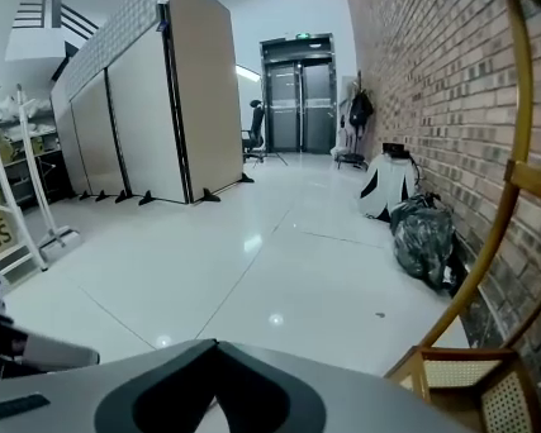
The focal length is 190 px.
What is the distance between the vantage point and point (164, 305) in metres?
0.481

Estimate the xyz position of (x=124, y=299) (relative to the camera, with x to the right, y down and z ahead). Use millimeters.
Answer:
(-473, 271, 472)

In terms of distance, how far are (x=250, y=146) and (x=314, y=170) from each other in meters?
1.365

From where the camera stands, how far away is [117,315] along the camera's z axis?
1.336 ft

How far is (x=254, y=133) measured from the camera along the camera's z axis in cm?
345.4

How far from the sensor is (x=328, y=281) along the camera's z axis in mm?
650

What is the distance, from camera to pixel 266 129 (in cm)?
531.4

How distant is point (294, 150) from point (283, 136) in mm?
499

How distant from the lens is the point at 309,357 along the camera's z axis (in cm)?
39.0

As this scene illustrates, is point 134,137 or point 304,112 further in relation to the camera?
point 304,112

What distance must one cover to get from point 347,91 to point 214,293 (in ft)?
11.720

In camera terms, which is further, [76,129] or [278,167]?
[278,167]

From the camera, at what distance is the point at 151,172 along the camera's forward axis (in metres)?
1.345

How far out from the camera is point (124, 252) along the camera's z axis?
2.366ft

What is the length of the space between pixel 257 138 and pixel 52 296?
3602mm

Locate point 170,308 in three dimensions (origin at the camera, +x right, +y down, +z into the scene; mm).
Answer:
(-291, 275, 474)

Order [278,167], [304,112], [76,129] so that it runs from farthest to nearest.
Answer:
[304,112]
[278,167]
[76,129]
